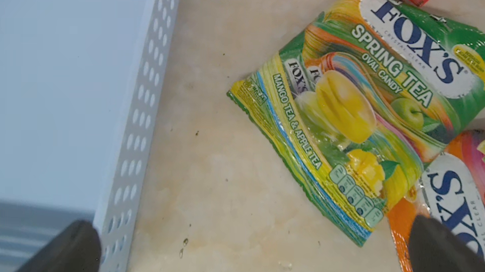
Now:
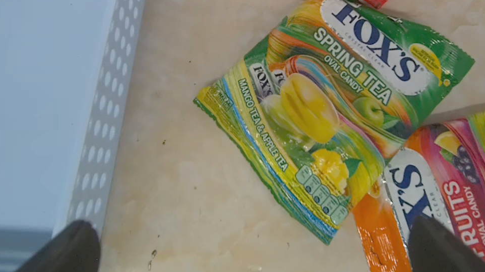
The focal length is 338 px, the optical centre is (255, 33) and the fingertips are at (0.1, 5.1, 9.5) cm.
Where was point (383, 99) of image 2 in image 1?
[423, 101]
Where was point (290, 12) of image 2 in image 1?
[328, 8]
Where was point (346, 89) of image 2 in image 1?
[384, 89]
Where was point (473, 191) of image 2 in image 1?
out of view
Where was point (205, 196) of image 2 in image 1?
[236, 189]
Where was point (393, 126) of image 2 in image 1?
[434, 129]
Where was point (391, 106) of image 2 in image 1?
[432, 109]
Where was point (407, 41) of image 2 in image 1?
[451, 41]
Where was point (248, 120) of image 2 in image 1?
[282, 116]
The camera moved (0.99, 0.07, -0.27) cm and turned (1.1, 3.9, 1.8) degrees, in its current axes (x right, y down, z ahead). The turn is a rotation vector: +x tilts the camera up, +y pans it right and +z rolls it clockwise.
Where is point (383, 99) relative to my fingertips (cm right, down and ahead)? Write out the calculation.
In image 1: (423, 101)
Lens distortion: small
Corrected for the turn = (423, 101) rotated by (-1.1, -3.9, -1.8) degrees = (398, 101)
Shift in x = 398 - 383 = 15 px
Pixels from centre = 398 - 255 = 143 px
Depth = (focal length × move right - pixels from centre × move ahead) / shift = (338 × 0.99 - 143 × (-0.27)) / 15 = (334.62 - (-38.61)) / 15 = 373.23 / 15 = 24.9 cm
Right of the camera ≈ 9.5 cm
Down from the camera ≈ 4.5 cm
Offset = (right, down, depth) - fingertips = (9.5, 4.5, 24.9) - (0.1, 5.1, 9.5) = (9.4, -0.6, 15.4) cm
Between the fingers? no
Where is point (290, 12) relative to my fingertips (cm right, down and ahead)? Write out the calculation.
In image 1: (328, 8)
Lens distortion: small
Corrected for the turn = (328, 8) rotated by (-1.1, -3.9, -1.8) degrees = (303, 13)
Shift in x = 303 - 290 = 13 px
Pixels from centre = 303 - 255 = 48 px
Depth = (focal length × move right - pixels from centre × move ahead) / shift = (338 × 0.99 - 48 × (-0.27)) / 13 = (334.62 - (-12.96)) / 13 = 347.58 / 13 = 26.7 cm
Right of the camera ≈ 2.8 cm
Down from the camera ≈ -1.5 cm
Offset = (right, down, depth) - fingertips = (2.8, -1.5, 26.7) - (0.1, 5.1, 9.5) = (2.7, -6.6, 17.2) cm
Between the fingers? no
